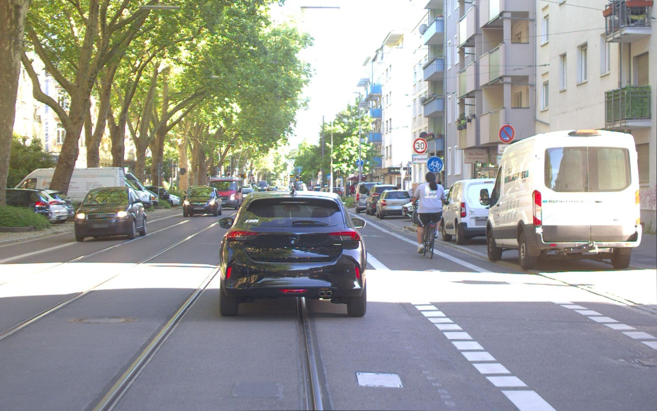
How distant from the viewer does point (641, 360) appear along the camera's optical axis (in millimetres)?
10736

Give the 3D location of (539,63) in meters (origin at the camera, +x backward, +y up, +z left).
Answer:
(-51.07, 5.96, -9.28)

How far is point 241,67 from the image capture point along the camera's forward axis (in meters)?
71.2

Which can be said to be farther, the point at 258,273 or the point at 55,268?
the point at 55,268

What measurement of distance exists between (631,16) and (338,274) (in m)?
25.1

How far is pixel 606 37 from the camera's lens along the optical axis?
132 ft

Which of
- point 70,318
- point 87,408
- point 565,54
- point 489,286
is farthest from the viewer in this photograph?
point 565,54

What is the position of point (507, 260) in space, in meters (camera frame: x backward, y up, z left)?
(-25.11, -1.26, -3.89)

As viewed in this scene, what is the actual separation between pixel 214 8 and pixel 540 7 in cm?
1584

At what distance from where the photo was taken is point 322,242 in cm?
1281

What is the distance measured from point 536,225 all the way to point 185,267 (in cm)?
646

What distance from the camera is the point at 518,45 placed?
51068 mm

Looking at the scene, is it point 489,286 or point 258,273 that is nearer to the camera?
point 258,273

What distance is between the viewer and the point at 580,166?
69.0 feet

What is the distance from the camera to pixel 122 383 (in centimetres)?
915

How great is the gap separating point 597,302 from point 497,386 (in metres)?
6.93

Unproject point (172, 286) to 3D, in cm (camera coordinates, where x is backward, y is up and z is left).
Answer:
(-1749, -127, 229)

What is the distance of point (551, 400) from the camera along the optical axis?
28.6 ft

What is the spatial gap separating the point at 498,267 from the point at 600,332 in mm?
10462

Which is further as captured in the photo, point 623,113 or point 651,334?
point 623,113

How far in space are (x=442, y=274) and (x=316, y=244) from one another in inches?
332

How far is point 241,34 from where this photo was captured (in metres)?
72.3

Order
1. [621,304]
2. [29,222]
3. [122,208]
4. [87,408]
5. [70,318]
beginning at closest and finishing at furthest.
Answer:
[87,408] → [70,318] → [621,304] → [122,208] → [29,222]
